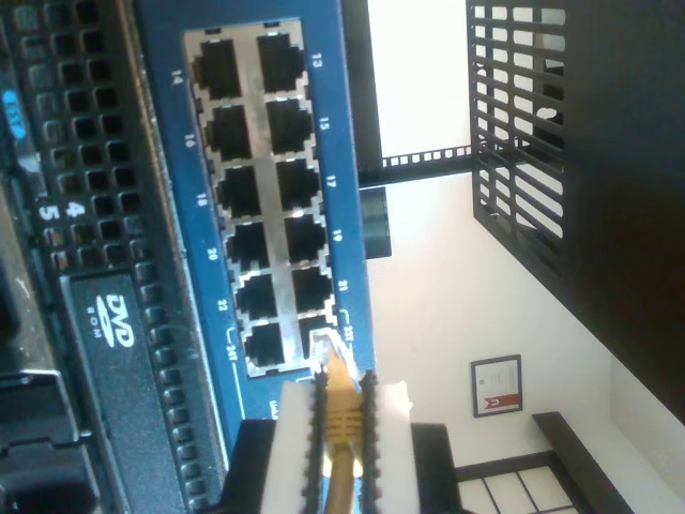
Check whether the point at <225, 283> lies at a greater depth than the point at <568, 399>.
No

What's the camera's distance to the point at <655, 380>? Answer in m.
0.34 meters

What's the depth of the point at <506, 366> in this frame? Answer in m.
3.65 meters

